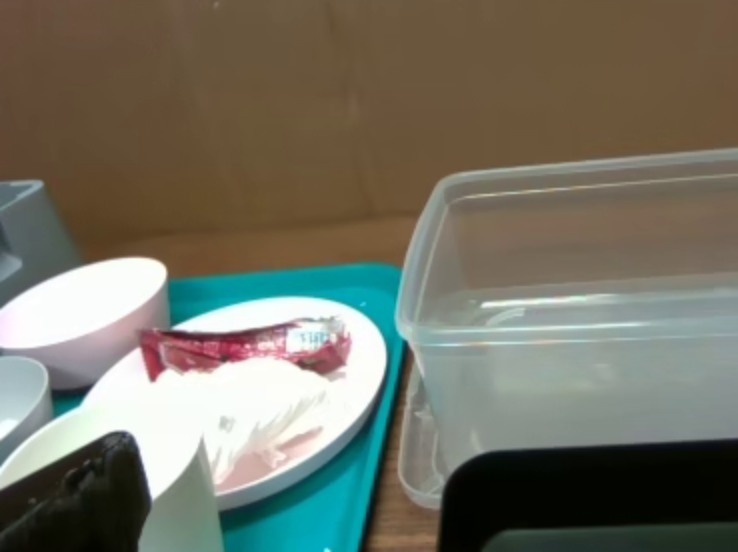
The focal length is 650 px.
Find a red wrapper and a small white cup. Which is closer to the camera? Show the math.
Red wrapper: at (309, 343), depth: about 42.6 cm
Small white cup: at (69, 307), depth: about 49.9 cm
Depths: 42.6 < 49.9
Closer: red wrapper
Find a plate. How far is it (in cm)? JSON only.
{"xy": [255, 481], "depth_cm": 33.8}
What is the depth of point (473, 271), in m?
0.452
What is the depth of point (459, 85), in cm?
58.3
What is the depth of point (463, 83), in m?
0.582
